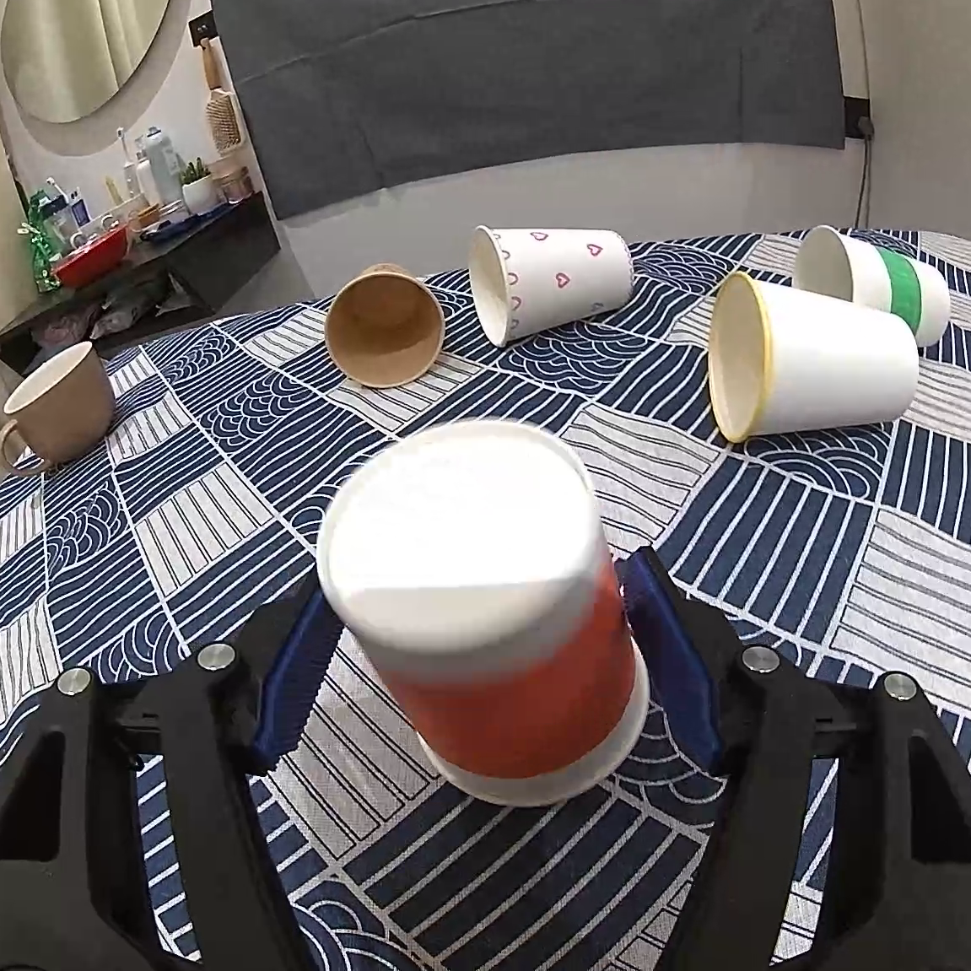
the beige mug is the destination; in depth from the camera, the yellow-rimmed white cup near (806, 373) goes farther
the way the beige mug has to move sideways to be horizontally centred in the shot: right.
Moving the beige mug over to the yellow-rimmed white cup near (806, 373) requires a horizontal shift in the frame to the right.
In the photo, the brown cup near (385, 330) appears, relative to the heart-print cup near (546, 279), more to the left.
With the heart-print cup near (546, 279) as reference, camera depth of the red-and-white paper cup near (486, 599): closer.
